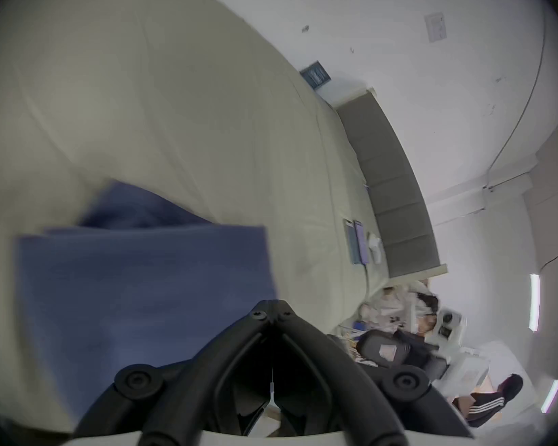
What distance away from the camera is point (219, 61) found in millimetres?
324

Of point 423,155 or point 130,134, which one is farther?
point 423,155

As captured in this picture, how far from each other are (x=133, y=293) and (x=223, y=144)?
0.236 m

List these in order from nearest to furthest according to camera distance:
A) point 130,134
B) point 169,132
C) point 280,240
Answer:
point 130,134 < point 169,132 < point 280,240

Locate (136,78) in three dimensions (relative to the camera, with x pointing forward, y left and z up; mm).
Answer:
(162, 192, 195)

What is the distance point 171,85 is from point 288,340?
0.333m

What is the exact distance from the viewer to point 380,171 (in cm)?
94.8

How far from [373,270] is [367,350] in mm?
628

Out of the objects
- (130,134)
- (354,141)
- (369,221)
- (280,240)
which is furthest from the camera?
(354,141)

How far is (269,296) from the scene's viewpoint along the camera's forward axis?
25.2cm

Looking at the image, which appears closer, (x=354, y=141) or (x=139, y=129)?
(x=139, y=129)

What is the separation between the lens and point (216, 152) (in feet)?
0.843

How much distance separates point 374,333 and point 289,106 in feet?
2.112

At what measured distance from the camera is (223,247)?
21.6 centimetres

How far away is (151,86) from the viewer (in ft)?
0.595

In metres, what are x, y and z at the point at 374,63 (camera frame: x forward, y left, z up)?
(0.866, -0.632, 1.024)

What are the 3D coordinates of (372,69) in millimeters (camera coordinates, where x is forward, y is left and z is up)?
(913, -629, 1009)

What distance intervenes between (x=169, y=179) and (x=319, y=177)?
44.0cm

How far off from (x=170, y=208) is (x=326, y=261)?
0.351 metres

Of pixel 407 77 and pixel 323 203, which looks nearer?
pixel 323 203

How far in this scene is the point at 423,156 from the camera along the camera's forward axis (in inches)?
49.14

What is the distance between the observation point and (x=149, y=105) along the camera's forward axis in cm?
17.8

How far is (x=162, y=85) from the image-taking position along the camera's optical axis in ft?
0.647
